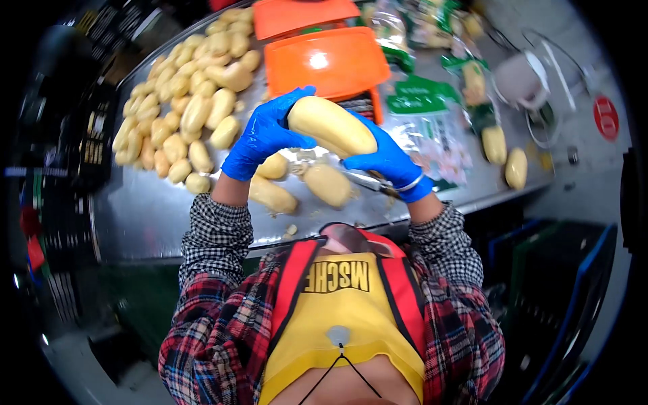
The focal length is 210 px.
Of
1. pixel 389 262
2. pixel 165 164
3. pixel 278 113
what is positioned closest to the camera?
pixel 389 262

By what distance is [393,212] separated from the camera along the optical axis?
537 millimetres

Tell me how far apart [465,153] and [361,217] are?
378 mm

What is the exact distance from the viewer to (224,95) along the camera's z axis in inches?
21.27

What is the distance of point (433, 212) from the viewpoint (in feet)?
1.017

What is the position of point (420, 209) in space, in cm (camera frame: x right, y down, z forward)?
(16.8, 1.4, 32.2)

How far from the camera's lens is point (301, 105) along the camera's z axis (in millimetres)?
274

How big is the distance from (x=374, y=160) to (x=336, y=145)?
0.193ft

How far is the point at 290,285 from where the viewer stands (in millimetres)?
196

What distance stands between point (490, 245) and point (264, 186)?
2.909ft

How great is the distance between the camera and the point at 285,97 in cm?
27.1

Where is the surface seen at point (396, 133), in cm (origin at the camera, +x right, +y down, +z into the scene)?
(20.9, -18.7, 52.7)

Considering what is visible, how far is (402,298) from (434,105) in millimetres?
579

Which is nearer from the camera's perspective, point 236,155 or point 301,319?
point 301,319

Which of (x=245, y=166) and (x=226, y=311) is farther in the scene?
(x=245, y=166)

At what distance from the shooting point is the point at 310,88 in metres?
0.297

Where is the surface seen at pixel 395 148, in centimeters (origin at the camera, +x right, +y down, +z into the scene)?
(11.6, -8.2, 30.5)

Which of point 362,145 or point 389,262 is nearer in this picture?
point 389,262

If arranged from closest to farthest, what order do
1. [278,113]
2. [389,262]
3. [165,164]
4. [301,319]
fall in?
[301,319] → [389,262] → [278,113] → [165,164]

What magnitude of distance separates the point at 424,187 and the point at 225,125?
1.774 ft

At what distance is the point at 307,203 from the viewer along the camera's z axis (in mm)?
559

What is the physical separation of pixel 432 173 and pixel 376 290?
17.14 inches

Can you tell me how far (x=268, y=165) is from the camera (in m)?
0.514
